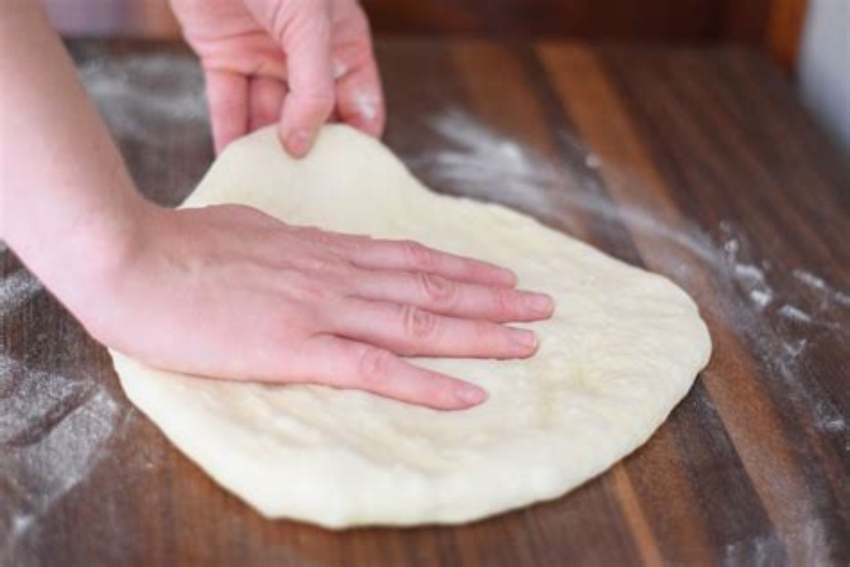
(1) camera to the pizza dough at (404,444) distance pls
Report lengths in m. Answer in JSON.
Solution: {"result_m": 0.741}
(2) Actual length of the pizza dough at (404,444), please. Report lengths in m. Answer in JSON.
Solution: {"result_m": 0.230}
